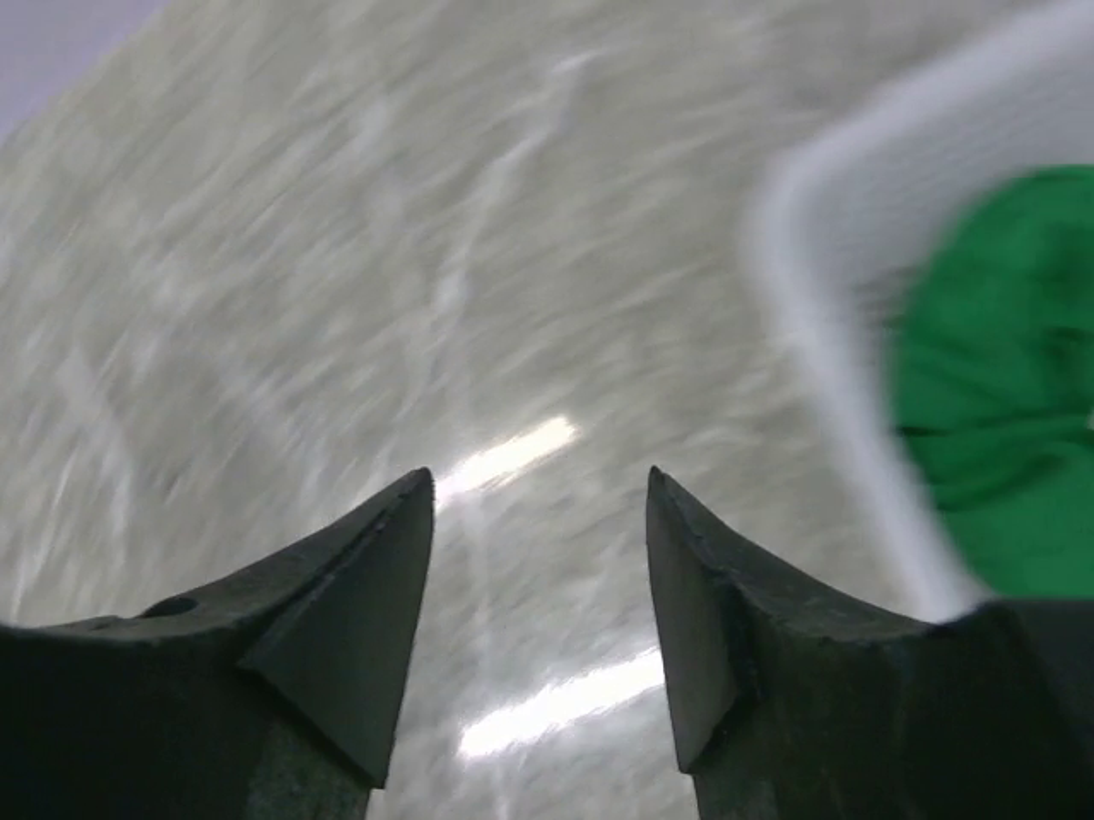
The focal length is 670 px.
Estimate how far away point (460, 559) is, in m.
0.39
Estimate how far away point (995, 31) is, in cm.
31.8
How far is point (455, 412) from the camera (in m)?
0.39
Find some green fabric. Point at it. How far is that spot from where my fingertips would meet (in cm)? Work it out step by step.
Where the fingertips would meet: pixel (536, 490), depth ≈ 14.9 cm
Green fabric: pixel (994, 388), depth ≈ 30.1 cm
Ahead = object depth - fingertip depth = 30.1 - 14.9 = 15.2 cm
Right of the fingertips ≈ 20.1 cm
Down from the fingertips ≈ -2.7 cm
Straight-line distance = sqrt(ahead^2 + right^2 + down^2) = sqrt(15.2^2 + 20.1^2 + (-2.7)^2) = 25.3 cm
